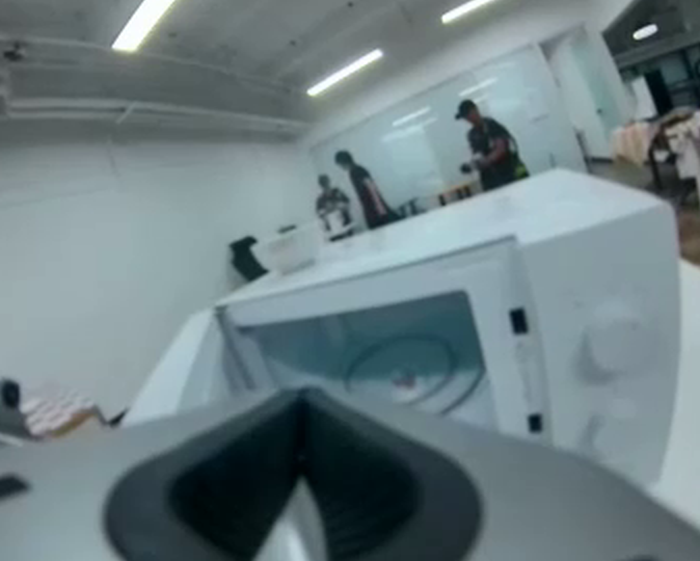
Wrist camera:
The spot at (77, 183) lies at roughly 7 feet from the camera.
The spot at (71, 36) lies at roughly 6 feet from the camera.
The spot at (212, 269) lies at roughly 12 feet from the camera.
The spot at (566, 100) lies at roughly 13 feet from the camera.
